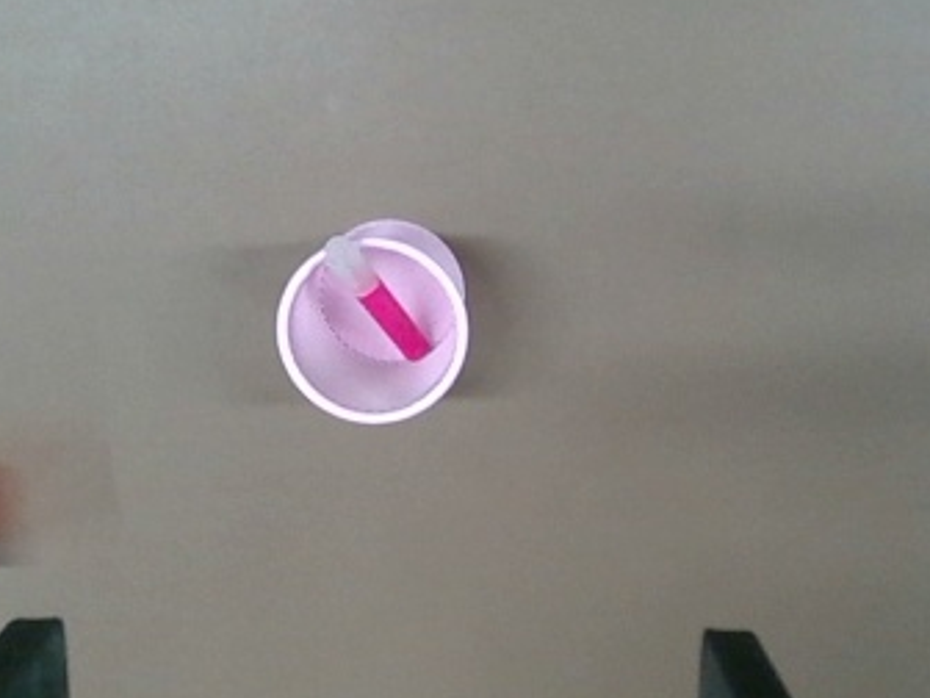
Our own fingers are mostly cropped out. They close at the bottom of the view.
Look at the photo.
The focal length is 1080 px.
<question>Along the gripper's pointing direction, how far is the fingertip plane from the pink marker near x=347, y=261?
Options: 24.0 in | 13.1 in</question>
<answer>13.1 in</answer>
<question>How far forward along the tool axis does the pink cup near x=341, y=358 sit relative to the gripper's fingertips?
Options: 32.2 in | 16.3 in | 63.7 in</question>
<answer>16.3 in</answer>
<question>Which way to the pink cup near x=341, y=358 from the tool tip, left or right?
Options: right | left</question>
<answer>left</answer>
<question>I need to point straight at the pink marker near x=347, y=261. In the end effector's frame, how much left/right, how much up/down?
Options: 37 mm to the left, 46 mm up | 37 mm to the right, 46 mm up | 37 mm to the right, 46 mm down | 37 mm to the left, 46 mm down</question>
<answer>37 mm to the left, 46 mm up</answer>
